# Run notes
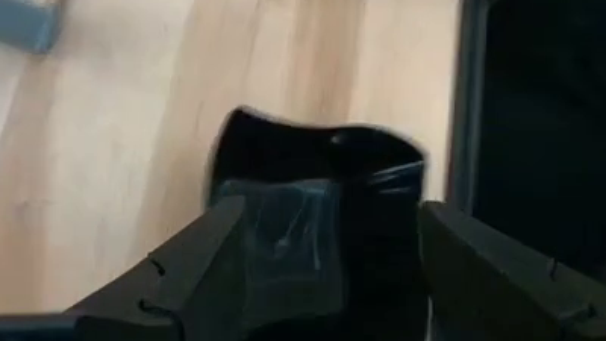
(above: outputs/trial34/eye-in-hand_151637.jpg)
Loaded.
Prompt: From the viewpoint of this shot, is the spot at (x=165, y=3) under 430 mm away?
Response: Yes.

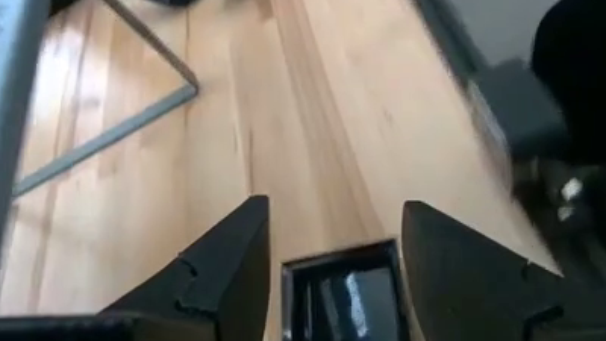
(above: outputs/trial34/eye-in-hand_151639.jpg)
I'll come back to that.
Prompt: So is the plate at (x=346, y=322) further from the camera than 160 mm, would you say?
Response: Yes.

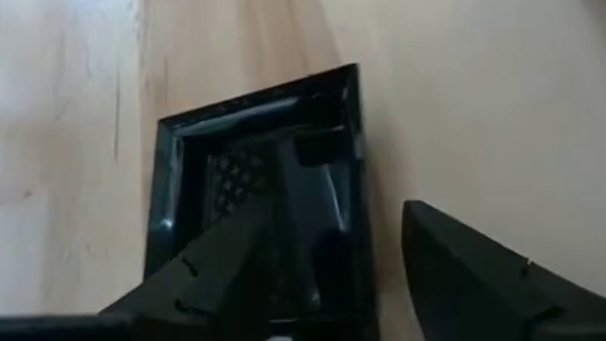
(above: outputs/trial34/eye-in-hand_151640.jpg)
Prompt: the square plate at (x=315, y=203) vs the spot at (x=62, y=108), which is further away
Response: The spot at (x=62, y=108).

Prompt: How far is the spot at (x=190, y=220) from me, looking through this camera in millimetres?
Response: About 121 mm.

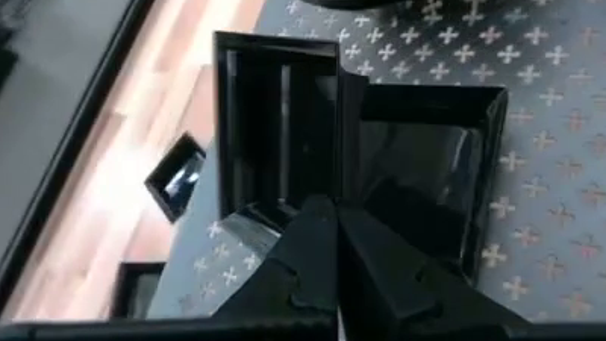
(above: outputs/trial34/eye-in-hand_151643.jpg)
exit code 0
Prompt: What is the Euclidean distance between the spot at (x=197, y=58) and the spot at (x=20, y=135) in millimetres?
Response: About 2050 mm.

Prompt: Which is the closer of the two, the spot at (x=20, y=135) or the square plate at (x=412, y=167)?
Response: The square plate at (x=412, y=167).

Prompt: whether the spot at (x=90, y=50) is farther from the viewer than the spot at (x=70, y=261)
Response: Yes.

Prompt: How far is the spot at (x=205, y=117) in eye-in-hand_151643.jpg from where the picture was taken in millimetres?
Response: About 457 mm.

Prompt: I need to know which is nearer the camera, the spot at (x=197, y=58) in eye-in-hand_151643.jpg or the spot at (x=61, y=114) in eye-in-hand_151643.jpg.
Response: The spot at (x=197, y=58) in eye-in-hand_151643.jpg.

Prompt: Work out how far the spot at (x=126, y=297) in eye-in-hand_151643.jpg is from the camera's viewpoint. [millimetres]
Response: About 417 mm.

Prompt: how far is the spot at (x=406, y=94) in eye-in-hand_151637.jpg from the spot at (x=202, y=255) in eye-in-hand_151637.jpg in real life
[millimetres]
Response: About 173 mm.

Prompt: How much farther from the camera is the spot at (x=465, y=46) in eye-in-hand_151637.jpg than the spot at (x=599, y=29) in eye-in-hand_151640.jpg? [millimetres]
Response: 153 mm.

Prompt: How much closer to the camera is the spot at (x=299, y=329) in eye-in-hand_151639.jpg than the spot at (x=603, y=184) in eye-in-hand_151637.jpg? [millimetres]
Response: 362 mm.

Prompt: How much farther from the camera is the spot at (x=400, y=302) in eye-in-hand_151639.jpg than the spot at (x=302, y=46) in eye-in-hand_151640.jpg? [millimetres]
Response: 85 mm.

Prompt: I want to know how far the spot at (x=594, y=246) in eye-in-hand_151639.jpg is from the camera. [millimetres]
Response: About 200 mm.

